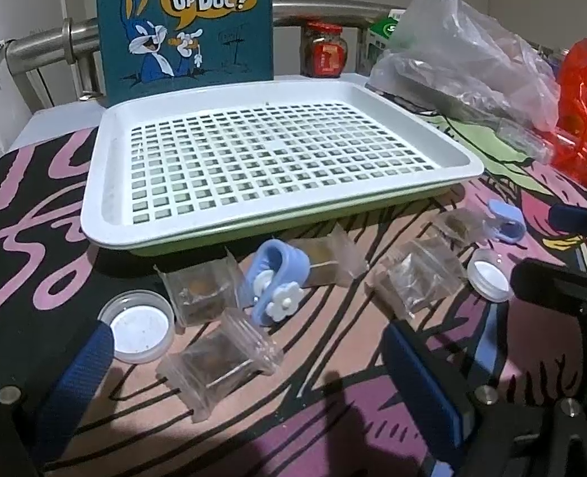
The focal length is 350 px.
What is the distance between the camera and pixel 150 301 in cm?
16.8

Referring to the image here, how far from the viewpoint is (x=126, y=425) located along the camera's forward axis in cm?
12.3

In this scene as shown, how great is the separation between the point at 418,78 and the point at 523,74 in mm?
167

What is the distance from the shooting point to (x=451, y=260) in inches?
7.55

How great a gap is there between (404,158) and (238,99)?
204mm

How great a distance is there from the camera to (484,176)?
321 mm

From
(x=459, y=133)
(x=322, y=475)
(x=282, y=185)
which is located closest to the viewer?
(x=322, y=475)

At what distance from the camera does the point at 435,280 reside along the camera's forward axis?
6.95 inches

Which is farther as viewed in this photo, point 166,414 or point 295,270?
point 295,270

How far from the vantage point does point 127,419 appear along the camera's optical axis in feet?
0.412

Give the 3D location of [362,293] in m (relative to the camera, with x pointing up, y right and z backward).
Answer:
(-0.032, 0.041, -0.197)

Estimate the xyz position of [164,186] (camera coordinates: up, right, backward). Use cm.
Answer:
(4.0, -9.7, -24.6)

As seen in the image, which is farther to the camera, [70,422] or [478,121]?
[478,121]

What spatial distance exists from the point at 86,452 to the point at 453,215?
264 mm

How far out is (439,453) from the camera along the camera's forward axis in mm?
68

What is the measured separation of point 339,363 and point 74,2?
4.485ft

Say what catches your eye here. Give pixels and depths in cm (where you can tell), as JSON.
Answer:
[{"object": "clear plastic bag", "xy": [465, 60]}, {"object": "teal cartoon tote bag", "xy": [185, 8], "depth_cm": 38.7}, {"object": "white slotted tray", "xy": [117, 206]}]

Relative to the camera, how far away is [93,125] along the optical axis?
373 mm
